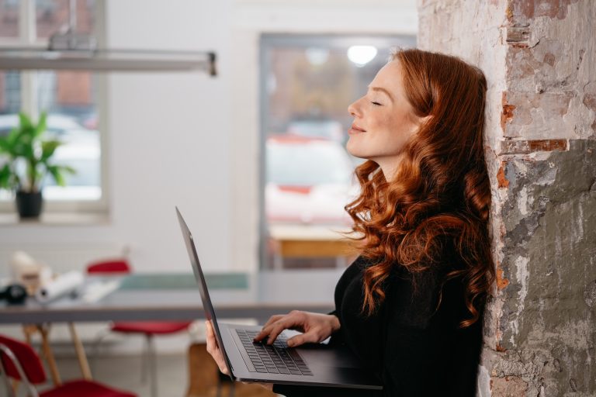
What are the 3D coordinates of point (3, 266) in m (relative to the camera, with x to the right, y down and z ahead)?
(-2.09, 0.48, 5.00)

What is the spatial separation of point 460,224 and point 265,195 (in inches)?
164

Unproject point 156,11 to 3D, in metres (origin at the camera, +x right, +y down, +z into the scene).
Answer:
(-1.02, -1.34, 5.05)

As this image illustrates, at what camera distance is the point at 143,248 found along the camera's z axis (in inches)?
203

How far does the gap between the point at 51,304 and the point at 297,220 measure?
2.73 m

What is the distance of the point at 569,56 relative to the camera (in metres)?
1.38

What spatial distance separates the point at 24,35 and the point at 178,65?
8.56 feet

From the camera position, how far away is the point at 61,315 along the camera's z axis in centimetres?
331

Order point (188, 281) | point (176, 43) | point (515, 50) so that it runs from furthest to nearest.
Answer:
point (176, 43), point (188, 281), point (515, 50)

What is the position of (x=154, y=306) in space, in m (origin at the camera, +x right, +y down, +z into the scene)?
(-0.68, 0.51, 3.33)

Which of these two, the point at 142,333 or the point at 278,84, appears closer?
the point at 142,333

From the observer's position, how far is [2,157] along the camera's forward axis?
17.6 ft

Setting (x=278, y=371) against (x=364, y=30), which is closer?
(x=278, y=371)

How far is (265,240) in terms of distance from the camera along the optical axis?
5551 mm

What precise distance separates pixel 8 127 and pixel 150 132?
1.22 meters

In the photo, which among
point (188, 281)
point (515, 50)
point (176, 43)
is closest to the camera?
point (515, 50)

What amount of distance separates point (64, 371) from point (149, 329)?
115 cm

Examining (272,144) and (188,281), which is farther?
(272,144)

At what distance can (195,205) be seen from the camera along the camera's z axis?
5160 millimetres

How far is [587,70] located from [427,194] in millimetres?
395

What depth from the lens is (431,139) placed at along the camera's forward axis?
4.68 feet

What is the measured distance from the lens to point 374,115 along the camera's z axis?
1.49 metres

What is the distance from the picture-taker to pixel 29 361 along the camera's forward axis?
2.66 metres
